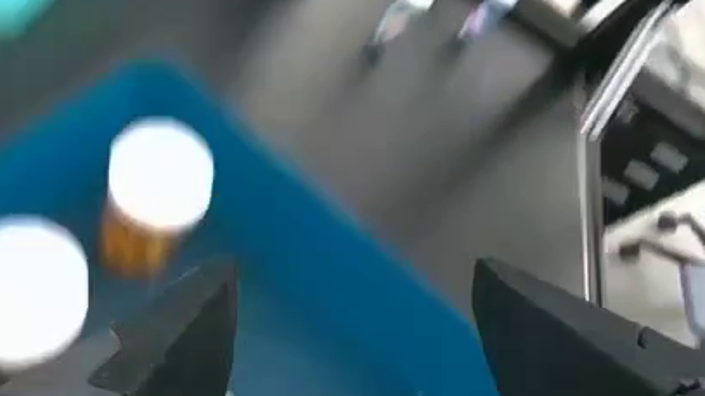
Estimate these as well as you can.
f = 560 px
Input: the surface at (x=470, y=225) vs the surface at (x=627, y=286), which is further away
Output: surface at (x=627, y=286)
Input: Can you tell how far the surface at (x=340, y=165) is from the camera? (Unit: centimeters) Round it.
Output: 40
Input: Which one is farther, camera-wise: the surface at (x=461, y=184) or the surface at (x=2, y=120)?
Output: surface at (x=461, y=184)
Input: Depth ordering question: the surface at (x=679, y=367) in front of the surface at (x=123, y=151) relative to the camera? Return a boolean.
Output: True
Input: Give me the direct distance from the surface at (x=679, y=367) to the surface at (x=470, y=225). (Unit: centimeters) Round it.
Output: 38
